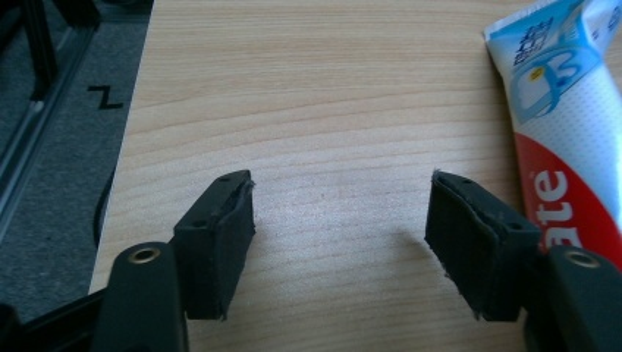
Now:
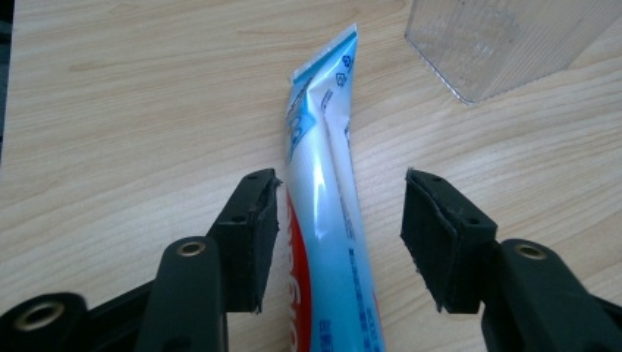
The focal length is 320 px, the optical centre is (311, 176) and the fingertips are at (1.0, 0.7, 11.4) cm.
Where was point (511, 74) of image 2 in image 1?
out of view
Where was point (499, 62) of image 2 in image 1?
out of view
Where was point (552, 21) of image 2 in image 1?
out of view
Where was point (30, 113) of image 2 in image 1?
[176, 16]
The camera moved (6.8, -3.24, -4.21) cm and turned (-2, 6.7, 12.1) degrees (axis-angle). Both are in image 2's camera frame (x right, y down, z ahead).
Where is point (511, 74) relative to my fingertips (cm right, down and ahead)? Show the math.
Same point in image 1: out of view, so can't triangulate
Depth ≈ 19.8 cm
Right of the camera ≈ 12.5 cm
Down from the camera ≈ -6.4 cm
From the fingertips = (right, down, depth) - fingertips = (12.5, -6.4, 19.8) - (1.0, 0.7, 11.4) = (11.5, -7.1, 8.4) cm
Would closing now pinch that exact spot? no
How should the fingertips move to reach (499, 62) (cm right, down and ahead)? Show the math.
Same point in image 1: out of view, so can't triangulate
Depth ≈ 17.8 cm
Right of the camera ≈ 10.6 cm
Down from the camera ≈ -6.4 cm
From the fingertips = (right, down, depth) - fingertips = (10.6, -6.4, 17.8) - (1.0, 0.7, 11.4) = (9.6, -7.1, 6.4) cm
Would closing now pinch that exact spot? no
